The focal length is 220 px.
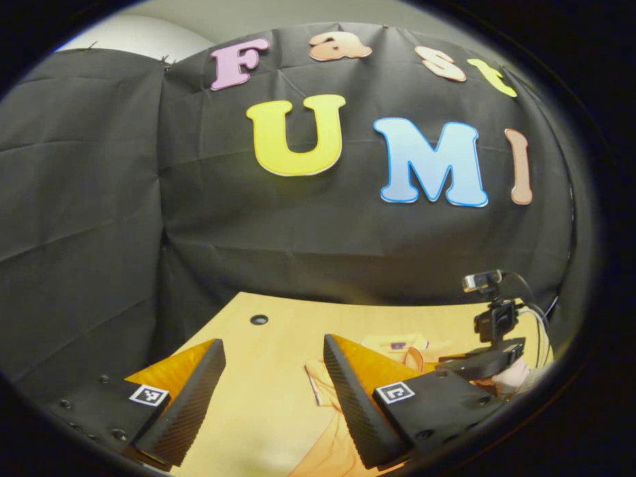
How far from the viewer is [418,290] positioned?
2.298 feet

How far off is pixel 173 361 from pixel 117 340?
0.88m

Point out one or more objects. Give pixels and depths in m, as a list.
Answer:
- black cloth wall (110,195): 0.514 m
- desk (259,362): 0.437 m
- orange shirt (392,345): 0.506 m

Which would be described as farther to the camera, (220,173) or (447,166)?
(220,173)

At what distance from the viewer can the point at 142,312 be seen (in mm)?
655

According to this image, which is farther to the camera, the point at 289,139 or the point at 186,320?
the point at 186,320

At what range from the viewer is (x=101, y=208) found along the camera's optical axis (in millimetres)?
478

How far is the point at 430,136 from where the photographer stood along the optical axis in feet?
1.91

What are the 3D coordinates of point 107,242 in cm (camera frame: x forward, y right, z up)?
(50.9, -75.1, -1.5)

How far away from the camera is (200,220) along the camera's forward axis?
80.6 cm

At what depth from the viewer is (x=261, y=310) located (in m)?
0.69

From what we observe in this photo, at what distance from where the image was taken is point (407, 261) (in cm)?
69.0

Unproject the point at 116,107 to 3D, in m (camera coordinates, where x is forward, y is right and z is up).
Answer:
(0.425, -0.767, 0.638)

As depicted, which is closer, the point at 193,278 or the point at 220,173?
the point at 220,173

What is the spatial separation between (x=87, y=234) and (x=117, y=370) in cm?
65.0

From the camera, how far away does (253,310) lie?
0.68 metres

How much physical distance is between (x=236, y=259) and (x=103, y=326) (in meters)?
0.65

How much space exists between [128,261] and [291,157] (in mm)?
779
